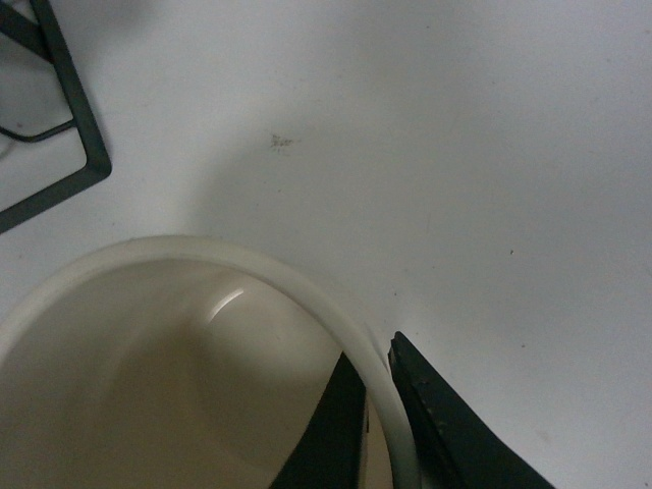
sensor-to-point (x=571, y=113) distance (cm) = 16
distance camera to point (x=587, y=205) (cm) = 15
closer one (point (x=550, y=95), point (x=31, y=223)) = point (x=550, y=95)
